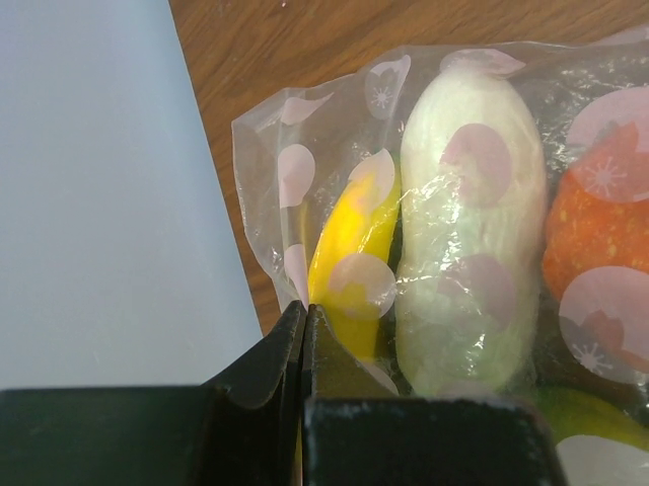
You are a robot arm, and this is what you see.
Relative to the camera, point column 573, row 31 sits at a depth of 14.4 cm.
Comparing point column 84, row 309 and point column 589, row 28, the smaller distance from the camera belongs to point column 589, row 28.
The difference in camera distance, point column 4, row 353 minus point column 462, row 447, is 17.5 cm.
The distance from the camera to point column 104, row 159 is 27.6 cm.
